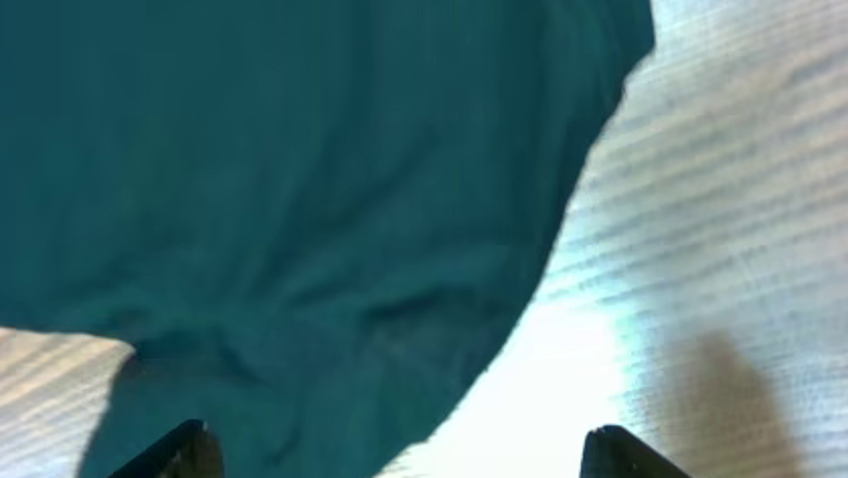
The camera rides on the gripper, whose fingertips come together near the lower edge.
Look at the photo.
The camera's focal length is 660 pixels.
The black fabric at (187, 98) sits 10 inches from the gripper's fingertips.
